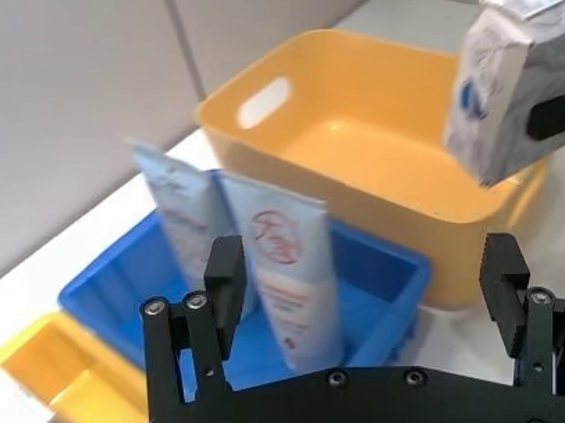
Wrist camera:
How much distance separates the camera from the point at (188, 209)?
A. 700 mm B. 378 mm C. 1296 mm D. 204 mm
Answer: B
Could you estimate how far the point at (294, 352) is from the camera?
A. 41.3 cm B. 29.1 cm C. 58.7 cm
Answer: A
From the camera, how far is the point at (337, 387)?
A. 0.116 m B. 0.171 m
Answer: A
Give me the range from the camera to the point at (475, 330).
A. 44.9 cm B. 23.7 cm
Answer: A
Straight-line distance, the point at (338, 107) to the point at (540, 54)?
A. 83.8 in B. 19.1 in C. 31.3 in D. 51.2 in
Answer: B
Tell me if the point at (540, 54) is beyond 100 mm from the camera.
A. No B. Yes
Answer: B
